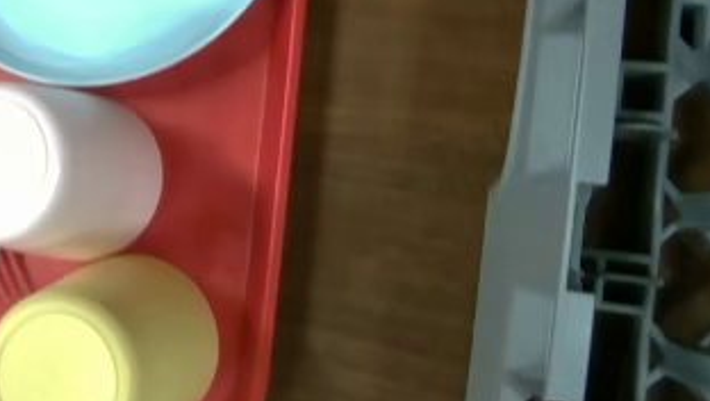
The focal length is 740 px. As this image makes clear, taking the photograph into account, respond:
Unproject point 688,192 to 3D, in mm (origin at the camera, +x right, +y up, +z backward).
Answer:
(123, 4, -311)

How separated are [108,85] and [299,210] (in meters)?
0.103

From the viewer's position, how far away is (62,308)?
0.232 m

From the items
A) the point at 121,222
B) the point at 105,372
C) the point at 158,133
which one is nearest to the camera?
the point at 105,372

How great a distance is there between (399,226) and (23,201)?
0.152 metres

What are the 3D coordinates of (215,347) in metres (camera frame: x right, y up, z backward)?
(-0.059, -0.062, -0.308)

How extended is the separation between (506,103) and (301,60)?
8.5cm

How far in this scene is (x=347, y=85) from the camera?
319mm

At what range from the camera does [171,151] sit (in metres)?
0.318

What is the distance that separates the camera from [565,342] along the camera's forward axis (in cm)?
21.2

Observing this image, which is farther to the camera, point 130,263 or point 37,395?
point 130,263

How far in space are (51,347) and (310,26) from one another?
0.172 m

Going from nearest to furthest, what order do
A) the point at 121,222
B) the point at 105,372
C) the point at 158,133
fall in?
the point at 105,372, the point at 121,222, the point at 158,133

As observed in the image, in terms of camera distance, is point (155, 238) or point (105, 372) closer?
point (105, 372)

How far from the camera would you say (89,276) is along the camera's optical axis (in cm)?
26.7

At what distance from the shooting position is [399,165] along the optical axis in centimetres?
31.7

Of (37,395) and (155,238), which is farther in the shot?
(155,238)

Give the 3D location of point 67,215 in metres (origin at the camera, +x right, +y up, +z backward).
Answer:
(-0.101, -0.006, -0.247)

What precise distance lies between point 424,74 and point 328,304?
10.4 centimetres

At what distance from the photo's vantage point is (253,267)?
31.3 cm

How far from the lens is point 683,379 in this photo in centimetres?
27.7

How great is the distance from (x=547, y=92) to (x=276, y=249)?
12.0cm

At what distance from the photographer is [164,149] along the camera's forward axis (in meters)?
0.318
